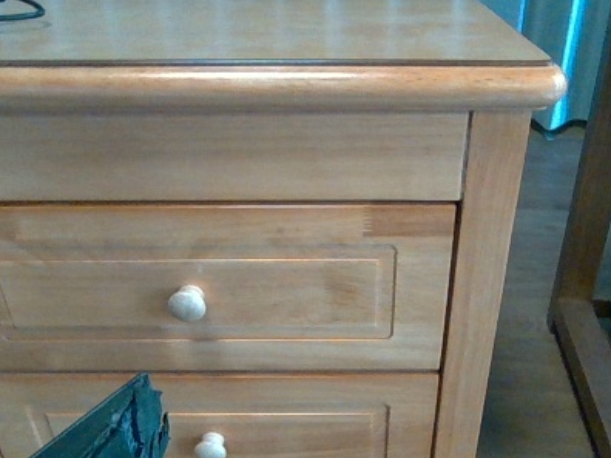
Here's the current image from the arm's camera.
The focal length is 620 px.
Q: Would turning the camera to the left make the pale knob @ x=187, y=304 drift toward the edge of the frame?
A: No.
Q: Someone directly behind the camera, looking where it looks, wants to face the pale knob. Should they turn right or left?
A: Left.
